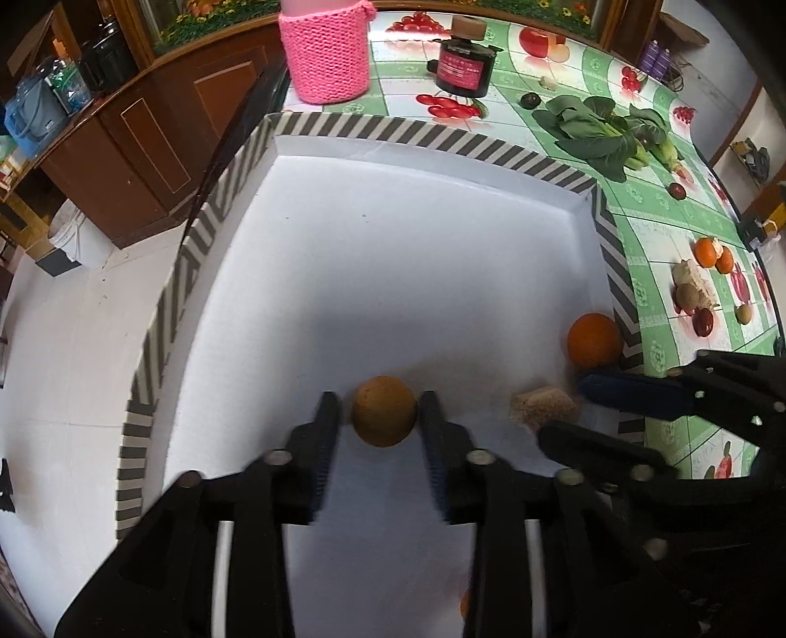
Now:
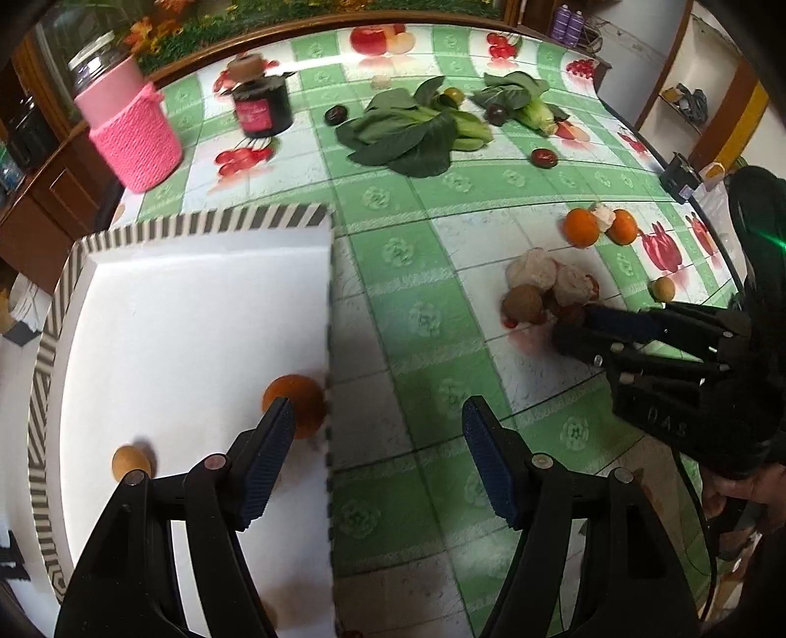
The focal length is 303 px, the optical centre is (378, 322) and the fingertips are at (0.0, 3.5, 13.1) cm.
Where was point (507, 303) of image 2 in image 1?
[678, 294]
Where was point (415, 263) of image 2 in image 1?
[627, 247]
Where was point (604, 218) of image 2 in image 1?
[717, 250]
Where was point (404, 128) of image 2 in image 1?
[596, 135]
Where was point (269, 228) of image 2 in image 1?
[541, 179]
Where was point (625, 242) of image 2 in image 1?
[724, 272]
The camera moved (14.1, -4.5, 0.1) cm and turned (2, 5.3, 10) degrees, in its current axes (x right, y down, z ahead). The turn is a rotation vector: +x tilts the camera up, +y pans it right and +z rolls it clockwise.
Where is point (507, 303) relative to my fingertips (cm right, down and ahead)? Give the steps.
Match in image 1: (678, 294)
Lens distortion: too large to triangulate
Depth ≈ 16.9 cm
Right of the camera ≈ 7.7 cm
Down from the camera ≈ -1.1 cm
From the fingertips = (right, down, depth) − fingertips = (7.7, -1.1, 16.9) − (0.0, 3.5, 13.1) = (7.7, -4.6, 3.8) cm
Between the fingers? no
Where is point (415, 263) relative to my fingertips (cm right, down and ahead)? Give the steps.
Match in image 1: (627, 247)
Lens distortion: too large to triangulate
Depth ≈ 19.0 cm
Right of the camera = (x − centre x) × depth / focal length = (415 − 378) × 19.0 / 303 = 2.3 cm
Down from the camera = (y − centre y) × depth / focal length = (263 − 322) × 19.0 / 303 = -3.7 cm
From the fingertips = (right, down, depth) − fingertips = (2.3, -3.7, 19.0) − (0.0, 3.5, 13.1) = (2.3, -7.2, 5.9) cm
Between the fingers? no
